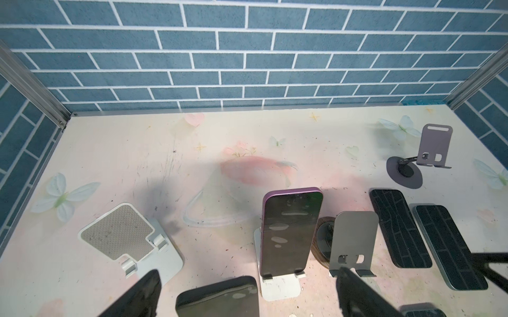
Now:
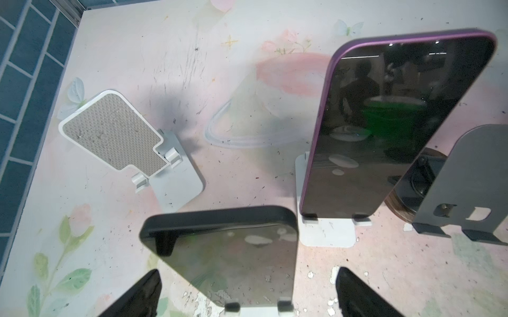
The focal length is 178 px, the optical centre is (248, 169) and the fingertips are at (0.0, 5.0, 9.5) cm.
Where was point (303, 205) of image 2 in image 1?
[262, 269]
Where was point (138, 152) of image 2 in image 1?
[133, 243]
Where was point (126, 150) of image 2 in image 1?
[125, 243]
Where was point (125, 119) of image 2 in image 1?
[129, 220]
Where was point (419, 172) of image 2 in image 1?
[330, 234]
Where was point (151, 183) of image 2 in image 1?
[138, 267]
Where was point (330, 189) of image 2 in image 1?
[276, 256]
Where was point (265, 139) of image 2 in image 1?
[231, 218]
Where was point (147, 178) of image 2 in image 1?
[135, 263]
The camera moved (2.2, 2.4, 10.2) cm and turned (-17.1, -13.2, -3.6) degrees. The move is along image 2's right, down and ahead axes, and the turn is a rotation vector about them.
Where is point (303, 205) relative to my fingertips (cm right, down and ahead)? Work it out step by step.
Match in image 1: (262, 269)
Lens distortion: small
With the camera's turn undone = (262, 269) rotated by (17.1, 13.2, 3.6) degrees = (297, 212)
Parallax in y = 212 − 205 = 7 px, too small to triangulate
Depth ≈ 17.1 cm
Right of the camera ≈ 5.3 cm
Down from the camera ≈ 3.3 cm
From the fingertips = (right, down, depth) − fingertips = (5.3, 3.3, 17.1) − (0.0, 5.0, 9.5) = (5.3, -1.7, 7.6) cm
Between the fingers? no
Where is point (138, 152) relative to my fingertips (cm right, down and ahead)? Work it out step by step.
Match in image 1: (133, 243)
Lens distortion: small
With the camera's turn undone = (133, 243) rotated by (17.1, 13.2, 3.6) degrees = (188, 177)
Parallax in x = 188 − 138 = 50 px
Pixels from centre = 188 − 248 = -60 px
Depth = (focal length × move right − pixels from centre × move ahead) / parallax = (178 × 2.2 − (-60) × 10.2) / 50 = (391.6 − (-612)) / 50 = 1003.6 / 50 = 20.1 cm
Right of the camera = (x − centre x) × depth / focal length = (138 − 248) × 20.1 / 178 = -12.4 cm
Down from the camera = (y − centre y) × depth / focal length = (152 − 169) × 20.1 / 178 = -1.9 cm
From the fingertips = (right, down, depth) − fingertips = (-12.4, -1.9, 20.1) − (0.0, 5.0, 9.5) = (-12.4, -6.9, 10.6) cm
Between the fingers? no
